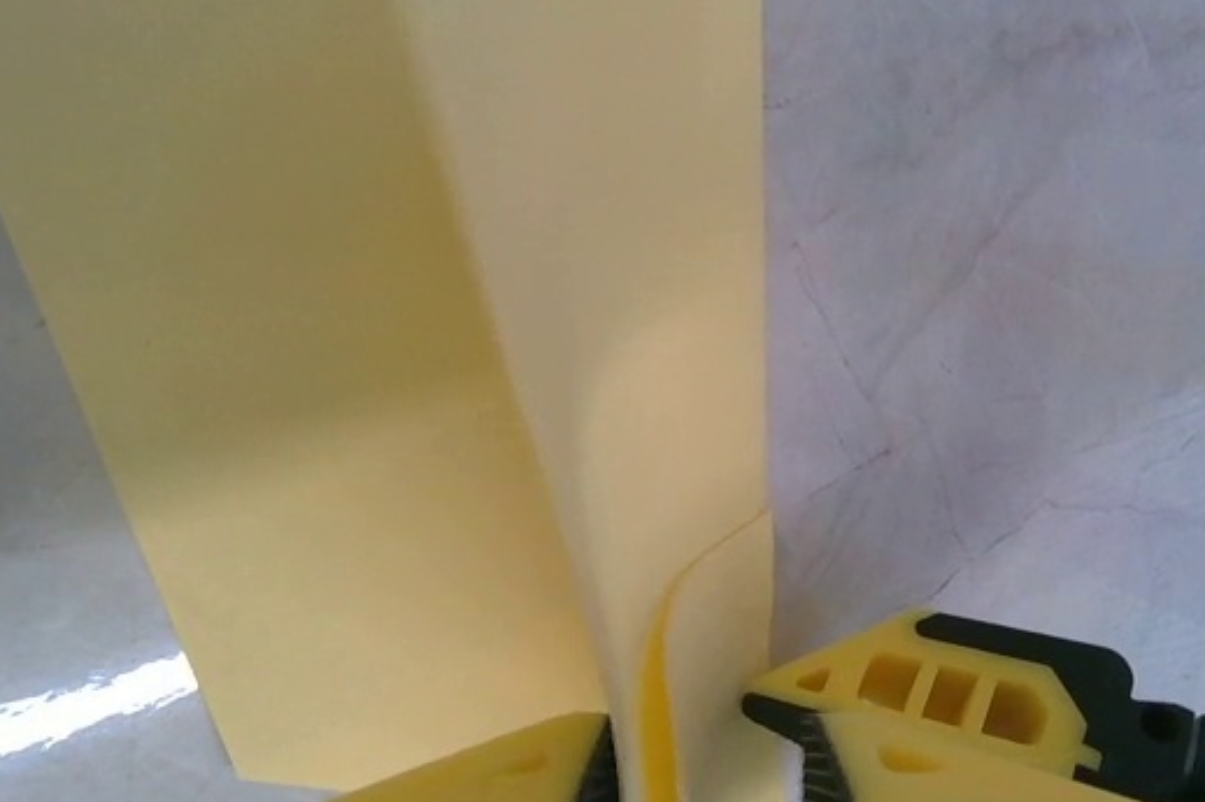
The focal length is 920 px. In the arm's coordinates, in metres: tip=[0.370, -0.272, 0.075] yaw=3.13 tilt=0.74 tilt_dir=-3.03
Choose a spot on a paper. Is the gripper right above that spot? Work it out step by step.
Paper: pixel (308, 187)
Going straight down, the gripper lands at: (457, 558)
Offset right in the picture ≈ -0.013 m
Offset up in the picture ≈ 0.054 m
Picture right, in the arm's axes = (cos(yaw), sin(yaw)) = (cos(3.13), sin(3.13)) = (-1.000, 0.012)
Picture up, in the arm's axes = (-sin(yaw), cos(yaw)) = (-0.012, -1.000)
Move = offset right · picture right + offset up · picture up = -0.013 · (-1.000, 0.012) + 0.054 · (-0.012, -1.000) = (0.012, -0.054) m
Target = tip + move = (0.370, -0.272) + (0.012, -0.054) = (0.382, -0.326) m
Length of the move = √(0.012² + (-0.054)²) = 0.055 m
Lined up (within 0.02 m)? 0.055 ≥ 0.02, so no
